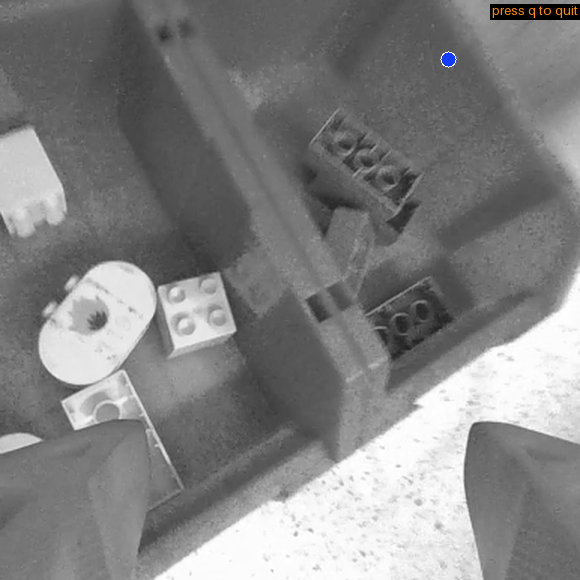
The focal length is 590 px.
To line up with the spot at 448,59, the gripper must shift right.
